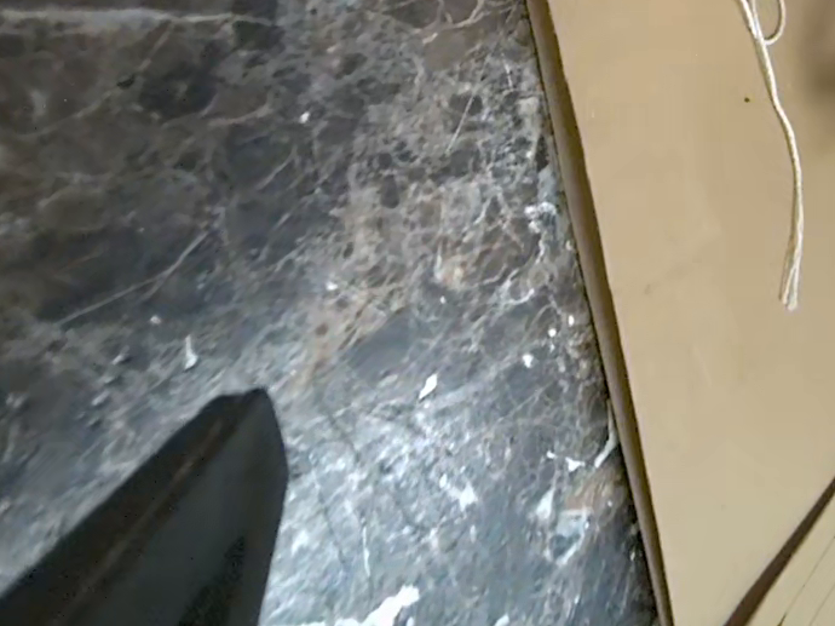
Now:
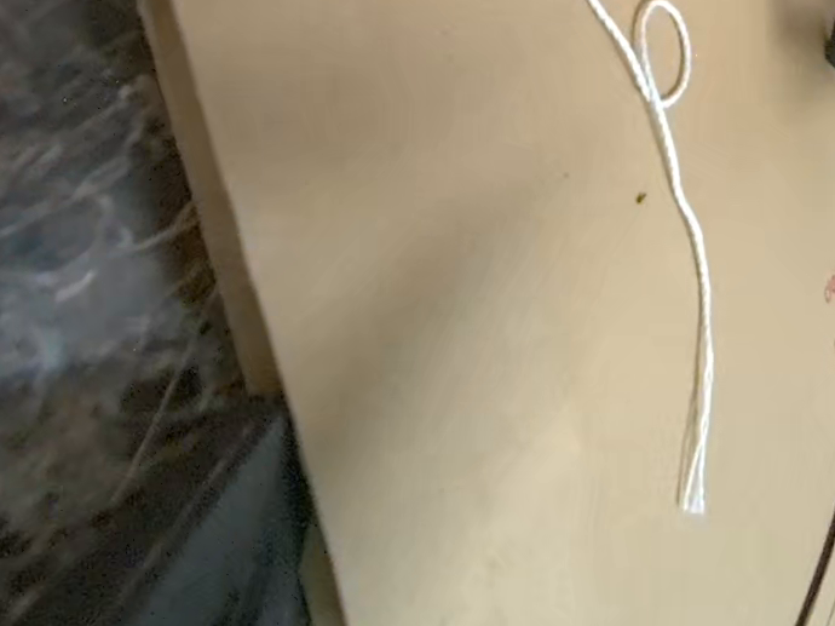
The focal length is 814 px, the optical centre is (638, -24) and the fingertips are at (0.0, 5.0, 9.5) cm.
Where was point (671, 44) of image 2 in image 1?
[772, 5]
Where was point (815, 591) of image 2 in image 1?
out of view
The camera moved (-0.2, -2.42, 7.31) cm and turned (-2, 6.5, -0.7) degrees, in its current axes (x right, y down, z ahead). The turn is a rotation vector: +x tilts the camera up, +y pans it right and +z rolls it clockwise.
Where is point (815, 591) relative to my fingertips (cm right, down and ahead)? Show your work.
In image 1: out of view, so can't triangulate
Depth ≈ 19.5 cm
Right of the camera ≈ 4.2 cm
Down from the camera ≈ 13.8 cm
Offset = (right, down, depth) - fingertips = (4.2, 13.8, 19.5) - (0.0, 5.0, 9.5) = (4.2, 8.8, 10.0) cm
Between the fingers? no
